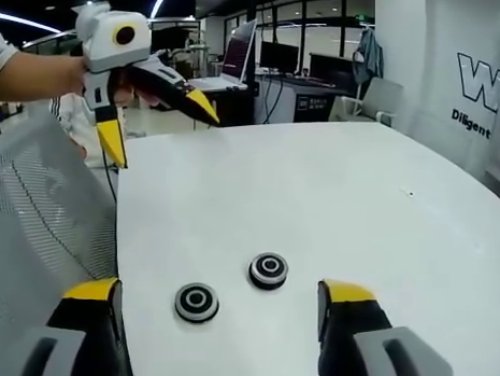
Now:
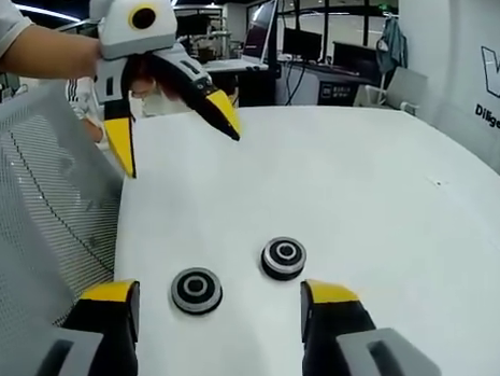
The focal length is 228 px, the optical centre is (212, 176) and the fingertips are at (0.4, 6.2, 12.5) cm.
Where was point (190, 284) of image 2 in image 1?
[192, 297]
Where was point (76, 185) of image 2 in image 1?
[75, 213]
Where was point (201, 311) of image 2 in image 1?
[201, 320]
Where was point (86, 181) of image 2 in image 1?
[84, 208]
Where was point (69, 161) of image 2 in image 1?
[67, 189]
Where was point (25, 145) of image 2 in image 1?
[26, 176]
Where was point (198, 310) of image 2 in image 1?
[198, 319]
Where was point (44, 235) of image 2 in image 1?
[51, 261]
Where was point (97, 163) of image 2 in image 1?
[93, 191]
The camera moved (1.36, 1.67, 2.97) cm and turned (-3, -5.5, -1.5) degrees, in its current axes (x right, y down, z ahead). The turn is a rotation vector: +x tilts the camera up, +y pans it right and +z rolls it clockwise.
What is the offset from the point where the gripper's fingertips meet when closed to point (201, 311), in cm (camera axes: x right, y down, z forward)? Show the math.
Same point in image 1: (201, 320)
Lens distortion: large, but it has little effect on this depth
Without the rotation = (201, 320) rotated by (3, 5.5, 1.5) degrees = (219, 304)
Parallax in x = 219 - 201 = 18 px
Pixels from centre = 219 - 212 = 7 px
Depth = (focal length · move right - pixels from centre · move ahead) / parallax = (228 · 1.36 - 7 · 2.97) / 18 = (310.08 - 20.79) / 18 = 289.29 / 18 = 16.1 cm
Right of the camera ≈ -0.9 cm
Down from the camera ≈ 10.9 cm
From the fingertips = (right, down, depth) - fingertips = (-0.9, 10.9, 16.1) - (0.4, 6.2, 12.5) = (-1.3, 4.7, 3.6) cm
Would closing now pinch that exact spot? no
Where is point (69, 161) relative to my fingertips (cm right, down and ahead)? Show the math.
Same point in image 1: (67, 189)
Lens distortion: large, but it has little effect on this depth
Without the rotation = (67, 189) rotated by (3, 5.5, 1.5) degrees = (96, 173)
Parallax in x = 96 - 69 = 27 px
Pixels from centre = 96 - 212 = -116 px
Depth = (focal length · move right - pixels from centre · move ahead) / parallax = (228 · 1.36 - (-116) · 2.97) / 27 = (310.08 - (-344.52)) / 27 = 654.6 / 27 = 24.2 cm
Right of the camera ≈ -17.8 cm
Down from the camera ≈ -1.9 cm
From the fingertips = (right, down, depth) - fingertips = (-17.8, -1.9, 24.2) - (0.4, 6.2, 12.5) = (-18.2, -8.1, 11.7) cm
Would closing now pinch that exact spot? no
